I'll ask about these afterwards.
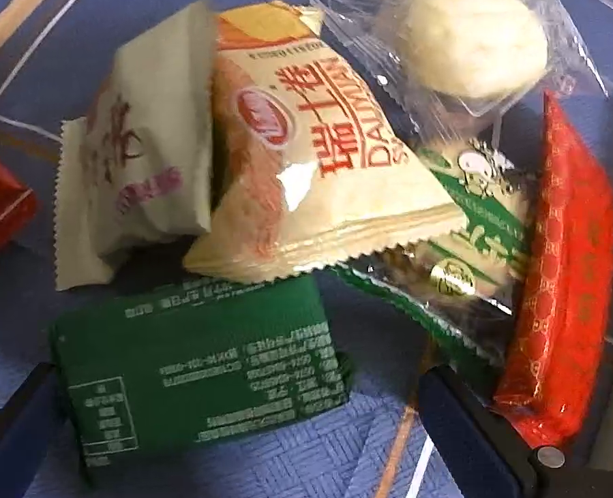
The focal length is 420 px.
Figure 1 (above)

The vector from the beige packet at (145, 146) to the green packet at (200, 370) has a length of 5 centimetres.
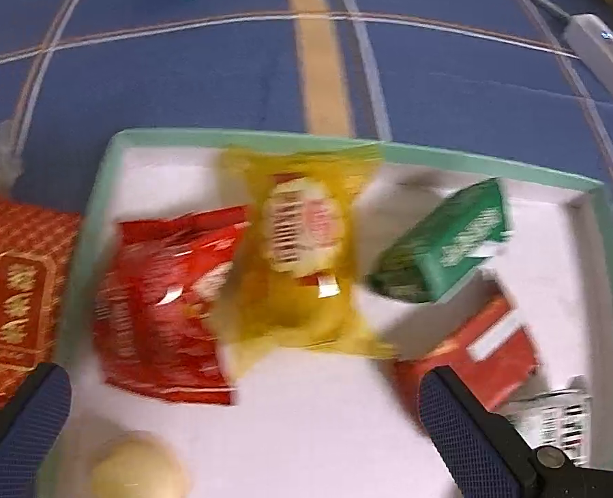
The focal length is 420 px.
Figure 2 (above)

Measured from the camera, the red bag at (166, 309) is 15 centimetres away.
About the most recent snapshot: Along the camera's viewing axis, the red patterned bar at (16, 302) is 17 centimetres out.
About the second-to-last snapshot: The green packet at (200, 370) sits 9 centimetres from the camera.
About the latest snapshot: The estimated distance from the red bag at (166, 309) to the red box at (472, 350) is 13 centimetres.
